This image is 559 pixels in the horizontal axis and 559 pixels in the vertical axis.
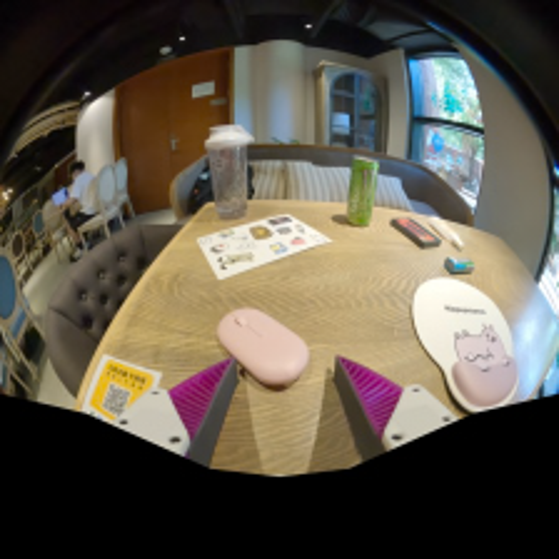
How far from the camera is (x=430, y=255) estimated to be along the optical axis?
36.2 centimetres

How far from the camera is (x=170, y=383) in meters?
0.180

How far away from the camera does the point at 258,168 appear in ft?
4.322

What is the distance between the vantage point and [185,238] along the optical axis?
1.369ft

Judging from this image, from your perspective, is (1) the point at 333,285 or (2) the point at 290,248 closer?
(1) the point at 333,285

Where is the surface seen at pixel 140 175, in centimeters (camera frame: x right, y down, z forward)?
(-210.7, -156.3, 252.7)

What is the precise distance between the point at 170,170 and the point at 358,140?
8.430 ft

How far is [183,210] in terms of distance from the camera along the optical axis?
1.118m

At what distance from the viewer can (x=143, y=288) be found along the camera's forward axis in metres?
0.295

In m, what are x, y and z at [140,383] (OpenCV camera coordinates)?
(-0.145, 0.109, 0.173)

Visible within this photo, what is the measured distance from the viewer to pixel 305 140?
2.440 meters

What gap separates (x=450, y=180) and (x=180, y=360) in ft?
7.549

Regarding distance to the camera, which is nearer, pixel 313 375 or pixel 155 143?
pixel 313 375

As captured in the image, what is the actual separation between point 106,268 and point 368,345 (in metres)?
0.691

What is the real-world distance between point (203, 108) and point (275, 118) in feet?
3.415

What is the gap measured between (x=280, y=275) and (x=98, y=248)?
0.604m

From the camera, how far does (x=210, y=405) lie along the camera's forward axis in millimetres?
90

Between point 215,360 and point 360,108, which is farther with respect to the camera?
point 360,108

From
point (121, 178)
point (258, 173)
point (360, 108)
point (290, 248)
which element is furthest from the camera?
point (121, 178)

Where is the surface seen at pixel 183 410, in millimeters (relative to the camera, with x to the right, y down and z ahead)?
(-45, 61, 81)

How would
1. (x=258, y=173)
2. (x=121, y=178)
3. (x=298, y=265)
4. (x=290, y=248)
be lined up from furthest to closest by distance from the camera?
1. (x=121, y=178)
2. (x=258, y=173)
3. (x=290, y=248)
4. (x=298, y=265)

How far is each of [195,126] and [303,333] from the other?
3.201 meters

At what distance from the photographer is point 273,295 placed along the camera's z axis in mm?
281
